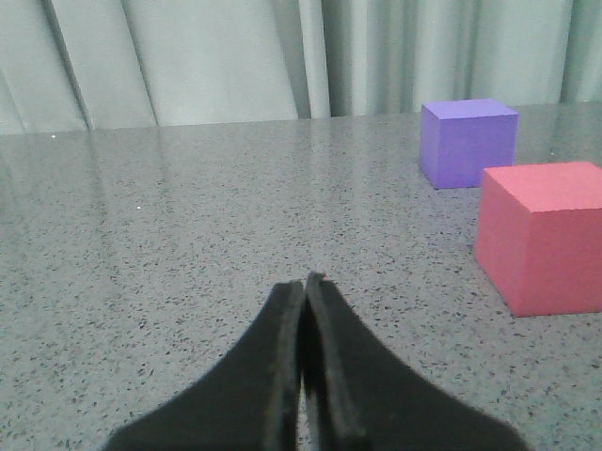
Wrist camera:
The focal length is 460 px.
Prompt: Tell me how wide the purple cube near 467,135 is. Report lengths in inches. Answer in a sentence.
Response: In reality, the purple cube near 467,135 is 3.0 in wide.

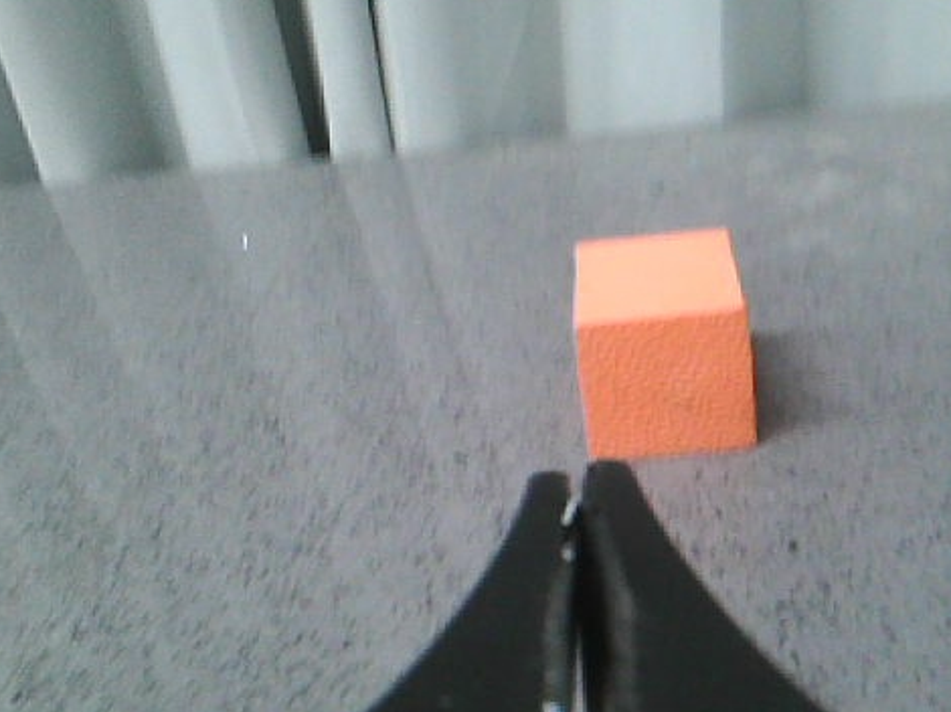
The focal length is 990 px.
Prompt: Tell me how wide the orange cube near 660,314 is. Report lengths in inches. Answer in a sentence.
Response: In reality, the orange cube near 660,314 is 2.3 in wide.

